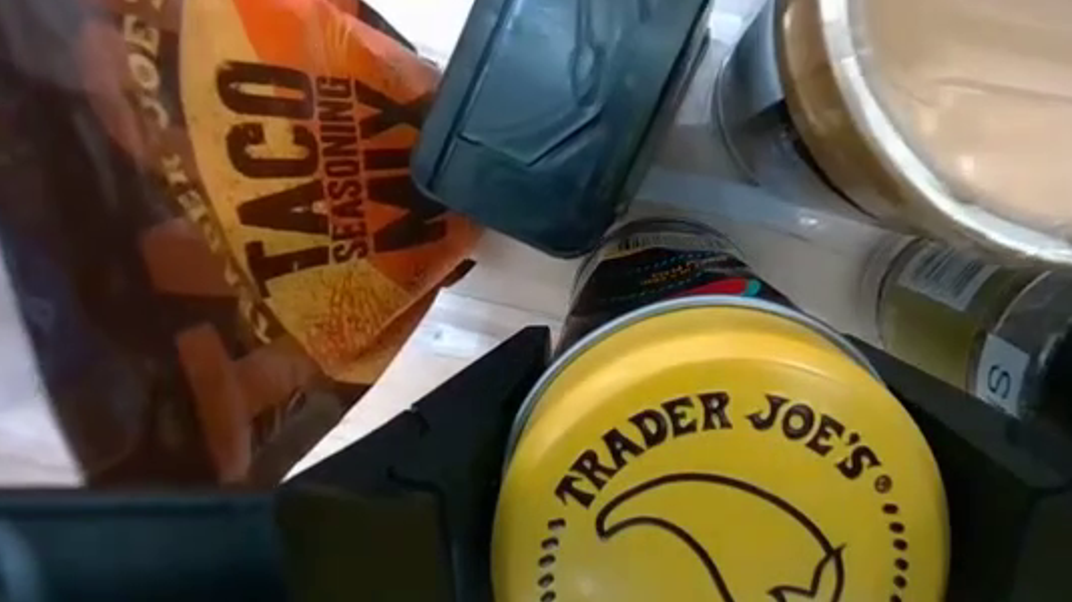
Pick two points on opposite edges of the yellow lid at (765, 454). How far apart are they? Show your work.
Physical size ≈ 4.2 cm
Endpoints: (512, 454), (930, 454)
Apparent size = 930 - 512 = 418 px
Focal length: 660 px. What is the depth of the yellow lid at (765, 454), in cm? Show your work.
Distance from the camera = focal length * physical size / apparent size = 660 * 4.2 / 418 = 6.6 cm
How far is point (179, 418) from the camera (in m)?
0.068
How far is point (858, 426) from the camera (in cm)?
6.4
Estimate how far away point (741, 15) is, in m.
0.174
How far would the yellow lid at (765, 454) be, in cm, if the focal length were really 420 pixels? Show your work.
Distance from the camera = focal length * physical size / apparent size = 420 * 4.2 / 418 = 4.2 cm
